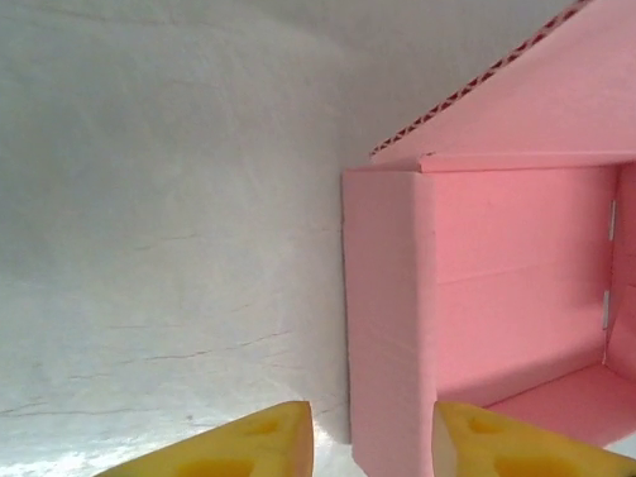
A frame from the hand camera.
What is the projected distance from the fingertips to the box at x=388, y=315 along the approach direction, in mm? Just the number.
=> 52
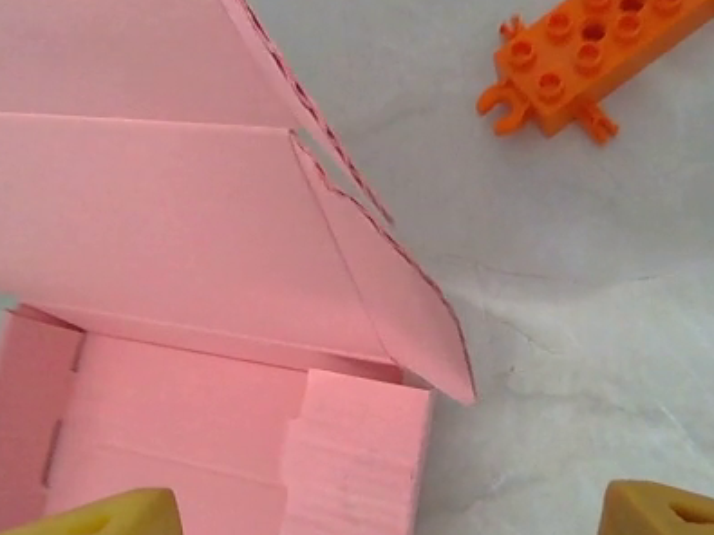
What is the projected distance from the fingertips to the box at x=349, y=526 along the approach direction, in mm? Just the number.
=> 79
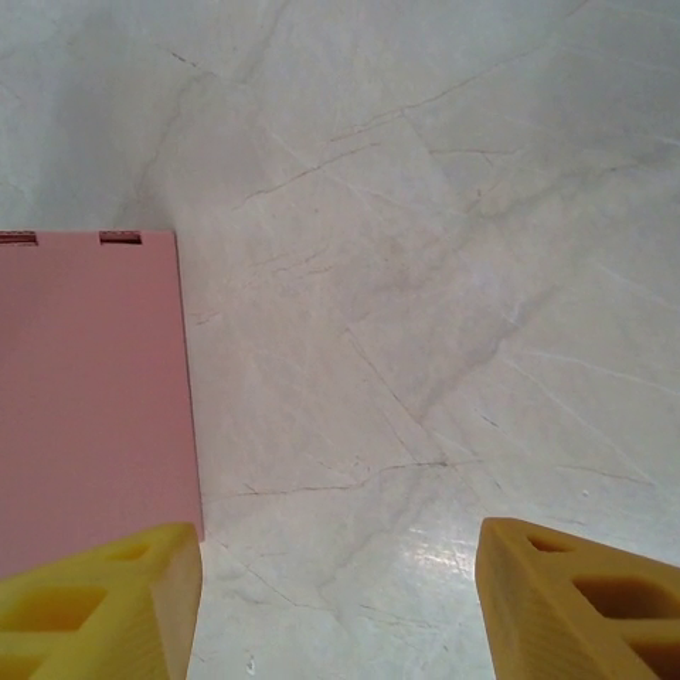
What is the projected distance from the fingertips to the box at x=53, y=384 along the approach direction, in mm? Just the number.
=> 115
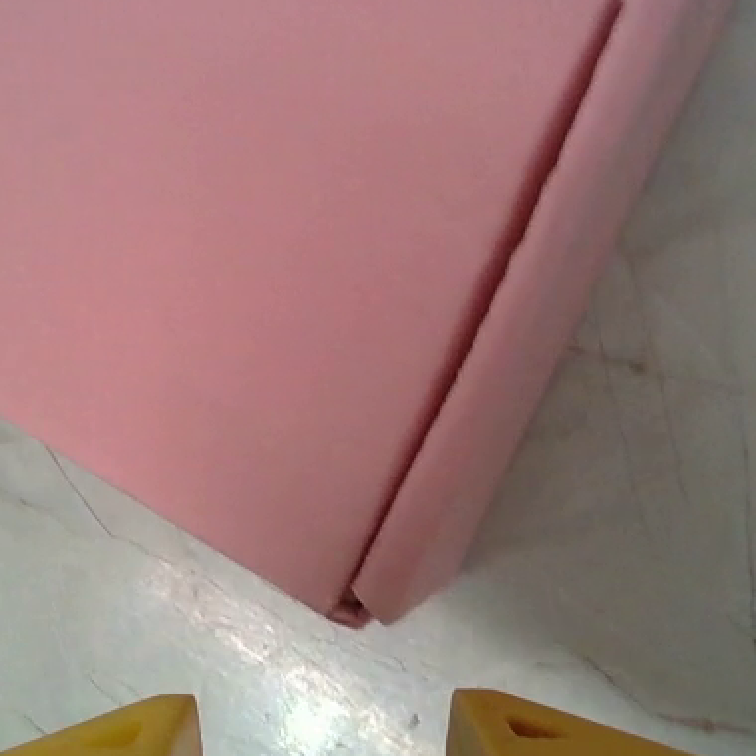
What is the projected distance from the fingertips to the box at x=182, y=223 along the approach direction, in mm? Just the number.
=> 35
